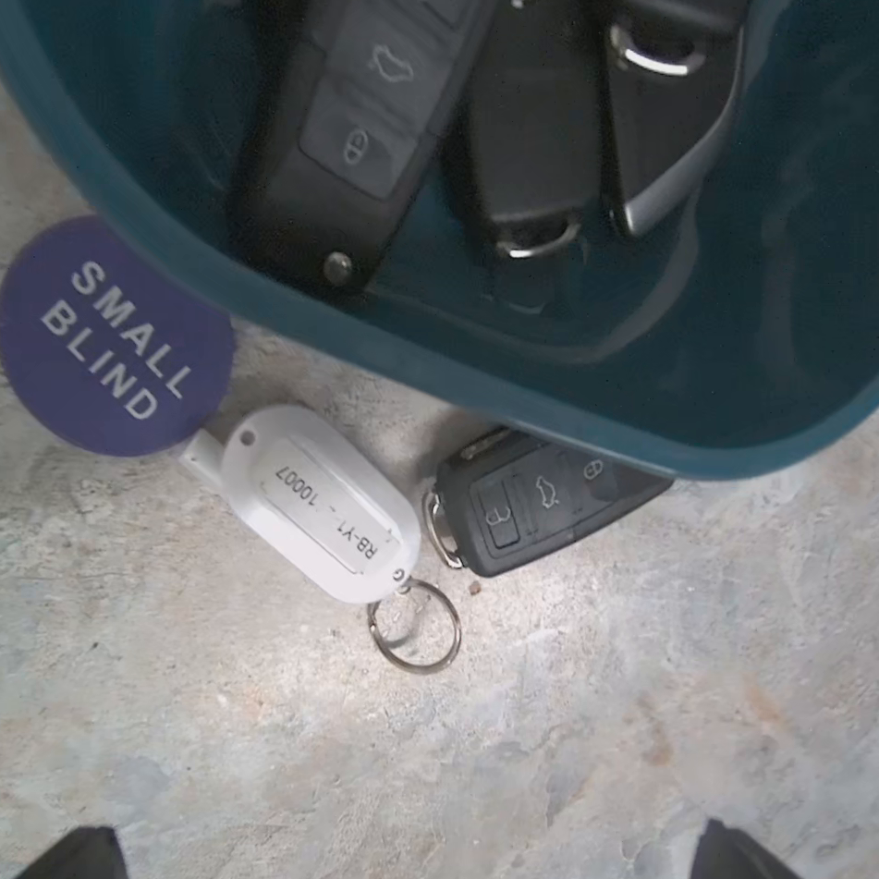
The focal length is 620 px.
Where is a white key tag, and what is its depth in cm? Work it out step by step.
Location: (322, 502)
Endpoints: (300, 570), (388, 480)
Apparent span = sqrt((388 - 300)**2 + (570 - 480)**2) = 126 px
Physical span ~ 2.9 cm
Distance = focal length * physical span / apparent span = 620 * 2.9 / 126 = 14.3 cm
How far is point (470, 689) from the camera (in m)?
0.182
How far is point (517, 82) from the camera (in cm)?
12.7
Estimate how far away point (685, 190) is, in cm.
14.7
